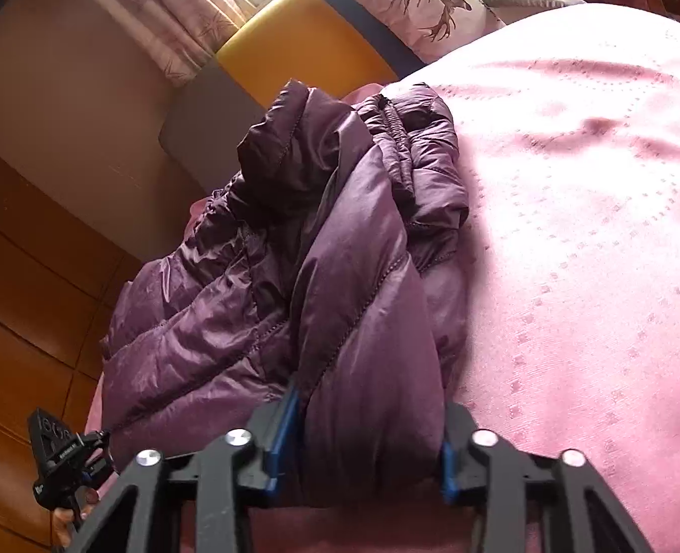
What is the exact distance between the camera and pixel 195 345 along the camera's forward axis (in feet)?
0.456

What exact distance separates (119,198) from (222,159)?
785mm

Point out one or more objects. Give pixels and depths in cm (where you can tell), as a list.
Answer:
- deer-print pillow (425, 6)
- purple puffer jacket (307, 278): 10.4 cm
- pink bed cover (610, 228): 10.0 cm

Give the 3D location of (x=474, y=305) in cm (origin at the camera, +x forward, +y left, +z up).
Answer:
(12.9, -6.0, -1.2)

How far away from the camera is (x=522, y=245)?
0.130 m

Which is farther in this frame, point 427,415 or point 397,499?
point 397,499

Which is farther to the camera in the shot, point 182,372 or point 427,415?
point 182,372

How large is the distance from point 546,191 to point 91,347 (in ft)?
5.171

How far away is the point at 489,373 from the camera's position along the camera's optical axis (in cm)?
10.8

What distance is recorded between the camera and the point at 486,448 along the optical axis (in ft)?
0.212

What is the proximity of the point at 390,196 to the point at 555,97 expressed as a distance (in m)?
0.183

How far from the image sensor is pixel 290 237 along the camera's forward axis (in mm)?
142

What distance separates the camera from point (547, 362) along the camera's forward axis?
0.307 feet

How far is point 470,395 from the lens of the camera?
0.108 m

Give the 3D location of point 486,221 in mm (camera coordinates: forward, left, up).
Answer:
(153, -78, 31)

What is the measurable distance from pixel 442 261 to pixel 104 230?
72.86 inches

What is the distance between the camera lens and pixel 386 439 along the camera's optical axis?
0.078 metres

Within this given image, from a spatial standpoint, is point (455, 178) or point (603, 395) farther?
point (455, 178)
